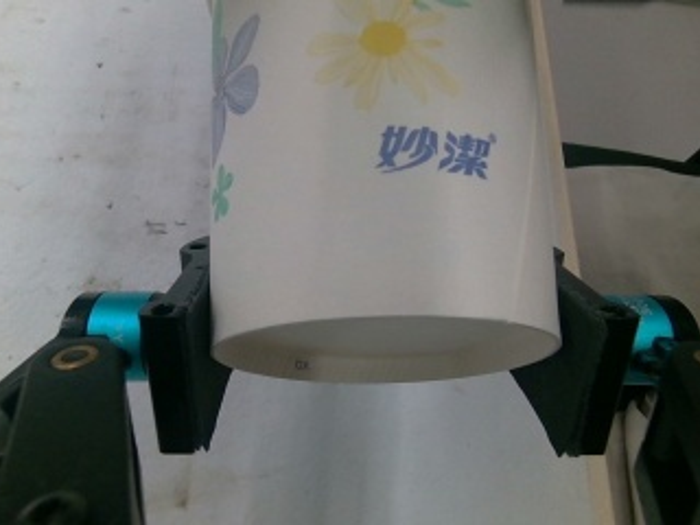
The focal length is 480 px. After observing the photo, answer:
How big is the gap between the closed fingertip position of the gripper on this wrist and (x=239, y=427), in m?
0.082

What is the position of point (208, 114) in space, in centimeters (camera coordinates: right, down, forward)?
(-6.1, -6.4, 20.1)

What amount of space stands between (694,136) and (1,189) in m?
1.254

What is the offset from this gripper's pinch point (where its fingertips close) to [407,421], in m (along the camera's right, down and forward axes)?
(0.017, 0.049, 0.057)

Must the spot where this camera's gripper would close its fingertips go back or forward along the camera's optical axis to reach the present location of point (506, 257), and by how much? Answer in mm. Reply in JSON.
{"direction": "back", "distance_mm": 55}

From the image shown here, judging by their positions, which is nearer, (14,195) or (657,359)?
(657,359)

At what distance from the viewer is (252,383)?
0.169 m

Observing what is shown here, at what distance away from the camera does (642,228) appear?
1.190ft

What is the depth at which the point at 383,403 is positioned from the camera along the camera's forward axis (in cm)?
17.2

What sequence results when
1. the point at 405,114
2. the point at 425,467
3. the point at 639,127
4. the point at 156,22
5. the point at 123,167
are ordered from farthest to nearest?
1. the point at 639,127
2. the point at 156,22
3. the point at 123,167
4. the point at 425,467
5. the point at 405,114

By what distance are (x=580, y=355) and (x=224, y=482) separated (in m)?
0.130

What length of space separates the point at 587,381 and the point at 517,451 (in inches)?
4.54

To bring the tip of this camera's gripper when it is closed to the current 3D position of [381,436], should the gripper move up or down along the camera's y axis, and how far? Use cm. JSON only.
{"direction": "down", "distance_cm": 5.4}

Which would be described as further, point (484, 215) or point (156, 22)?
point (156, 22)

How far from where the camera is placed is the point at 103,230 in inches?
7.09

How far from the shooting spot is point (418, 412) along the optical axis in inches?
6.77

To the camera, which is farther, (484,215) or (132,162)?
(132,162)

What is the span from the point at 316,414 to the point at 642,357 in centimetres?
11.6

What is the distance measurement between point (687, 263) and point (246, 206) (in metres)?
0.396

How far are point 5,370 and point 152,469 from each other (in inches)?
2.50

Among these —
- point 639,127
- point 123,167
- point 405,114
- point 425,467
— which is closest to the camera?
point 405,114

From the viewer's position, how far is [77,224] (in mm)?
180

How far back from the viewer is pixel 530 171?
2.53 inches

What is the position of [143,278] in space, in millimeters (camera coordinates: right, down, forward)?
(-79, 6, 176)

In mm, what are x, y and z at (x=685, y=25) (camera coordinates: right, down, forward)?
(786, -558, 1153)

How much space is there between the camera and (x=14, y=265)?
172 millimetres

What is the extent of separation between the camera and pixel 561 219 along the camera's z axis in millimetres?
205
